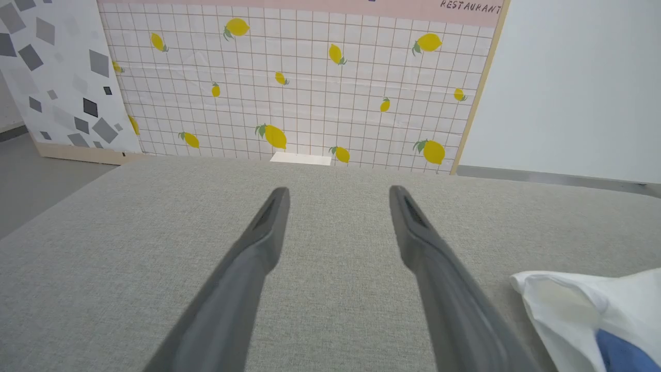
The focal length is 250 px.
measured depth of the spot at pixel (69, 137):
1079 mm
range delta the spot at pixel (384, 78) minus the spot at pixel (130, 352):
654 mm
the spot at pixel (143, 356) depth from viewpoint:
179 mm
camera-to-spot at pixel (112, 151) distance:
1094 mm
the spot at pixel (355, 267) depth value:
256 mm
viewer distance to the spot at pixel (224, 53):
840 mm
